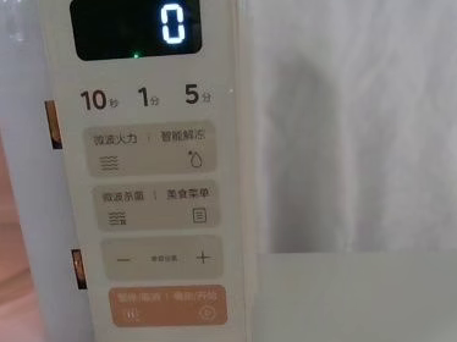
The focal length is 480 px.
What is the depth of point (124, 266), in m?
0.236
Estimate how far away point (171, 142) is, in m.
0.211
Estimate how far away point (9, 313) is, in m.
0.328
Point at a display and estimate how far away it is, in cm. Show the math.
Pixel: (148, 23)
Edge pixels: (74, 30), (199, 20)
Size in the image = sqrt((199 - 74)**2 + (30 - 20)**2) = 125 px
Real size ~ 5.2 cm
Distance = focal length * real size / size in the image = 480 * 5.2 / 125 = 20.0 cm
